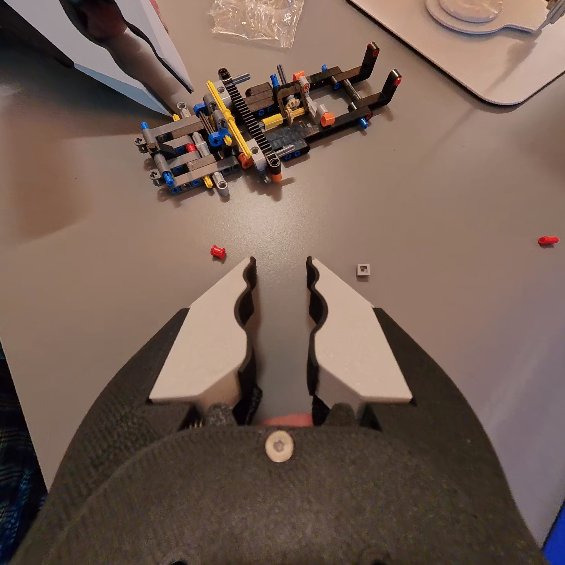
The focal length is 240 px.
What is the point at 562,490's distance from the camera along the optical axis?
0.423ft

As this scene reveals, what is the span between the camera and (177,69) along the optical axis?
0.179m

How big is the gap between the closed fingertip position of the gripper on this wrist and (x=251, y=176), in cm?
7.9

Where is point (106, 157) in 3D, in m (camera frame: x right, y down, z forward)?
(-0.138, -0.098, 0.186)

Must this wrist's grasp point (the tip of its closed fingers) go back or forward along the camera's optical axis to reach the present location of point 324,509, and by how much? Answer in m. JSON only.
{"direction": "back", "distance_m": 0.111}

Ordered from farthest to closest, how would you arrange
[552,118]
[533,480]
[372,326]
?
[552,118], [533,480], [372,326]

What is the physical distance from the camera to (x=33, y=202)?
0.173 meters

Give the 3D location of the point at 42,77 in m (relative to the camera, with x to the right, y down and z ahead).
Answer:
(-0.212, -0.181, 0.209)

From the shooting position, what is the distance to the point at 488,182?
0.188 meters

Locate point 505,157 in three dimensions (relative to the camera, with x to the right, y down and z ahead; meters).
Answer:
(0.184, -0.103, 0.196)

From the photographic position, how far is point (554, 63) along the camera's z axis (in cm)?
22.5

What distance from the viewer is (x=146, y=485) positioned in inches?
1.72

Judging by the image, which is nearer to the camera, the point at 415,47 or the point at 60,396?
the point at 60,396

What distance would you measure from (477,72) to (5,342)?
0.425m

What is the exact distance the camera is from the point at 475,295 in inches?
6.33

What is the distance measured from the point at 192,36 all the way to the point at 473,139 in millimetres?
276

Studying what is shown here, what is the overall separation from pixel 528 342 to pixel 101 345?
26.9 centimetres

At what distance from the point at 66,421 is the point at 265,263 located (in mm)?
146

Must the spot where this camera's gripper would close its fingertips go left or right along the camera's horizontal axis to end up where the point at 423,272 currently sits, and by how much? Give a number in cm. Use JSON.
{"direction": "right", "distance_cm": 9.7}

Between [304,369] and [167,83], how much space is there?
0.266 metres

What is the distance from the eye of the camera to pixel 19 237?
0.165 metres

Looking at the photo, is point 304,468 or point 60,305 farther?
point 60,305

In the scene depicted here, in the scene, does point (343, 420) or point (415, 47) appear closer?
point (343, 420)

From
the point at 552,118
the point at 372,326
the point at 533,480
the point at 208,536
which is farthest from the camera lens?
the point at 552,118

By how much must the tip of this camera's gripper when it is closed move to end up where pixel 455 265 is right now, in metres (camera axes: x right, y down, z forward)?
(0.122, 0.003, 0.015)

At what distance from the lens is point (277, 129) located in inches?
7.88

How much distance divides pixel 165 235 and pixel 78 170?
3.62 inches
